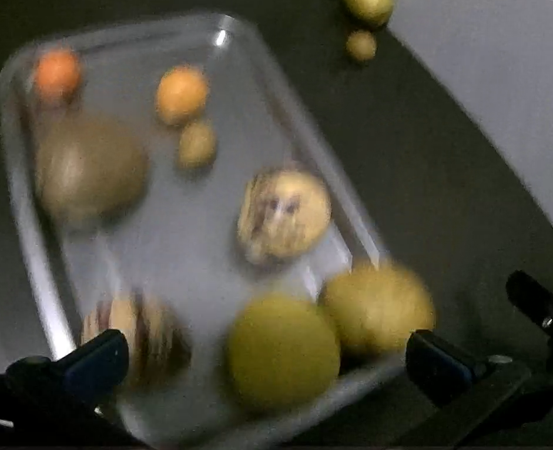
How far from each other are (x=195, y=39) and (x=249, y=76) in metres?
0.058

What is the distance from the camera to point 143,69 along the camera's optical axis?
305 mm

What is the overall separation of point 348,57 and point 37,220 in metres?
0.298

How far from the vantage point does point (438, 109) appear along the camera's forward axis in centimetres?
38.9

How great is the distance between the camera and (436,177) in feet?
1.134

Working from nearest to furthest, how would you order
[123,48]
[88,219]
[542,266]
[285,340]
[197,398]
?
[285,340] < [197,398] < [88,219] < [123,48] < [542,266]

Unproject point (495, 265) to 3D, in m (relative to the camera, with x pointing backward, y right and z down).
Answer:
(-0.324, 0.178, 0.033)

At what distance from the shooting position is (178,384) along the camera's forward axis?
22.0 centimetres

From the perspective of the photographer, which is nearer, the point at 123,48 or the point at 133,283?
the point at 133,283

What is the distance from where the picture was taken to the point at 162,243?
253 mm

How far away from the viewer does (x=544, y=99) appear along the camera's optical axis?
33.8 centimetres

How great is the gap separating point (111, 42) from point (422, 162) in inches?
10.55

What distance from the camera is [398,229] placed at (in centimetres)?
31.0

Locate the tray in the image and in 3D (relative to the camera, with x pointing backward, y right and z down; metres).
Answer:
(27, 198), at (-0.221, -0.142, -0.015)

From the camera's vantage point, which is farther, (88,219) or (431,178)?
(431,178)

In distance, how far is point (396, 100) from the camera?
1.224 ft

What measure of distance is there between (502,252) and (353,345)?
187mm

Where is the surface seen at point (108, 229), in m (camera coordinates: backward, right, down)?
(-0.246, -0.099, 0.002)
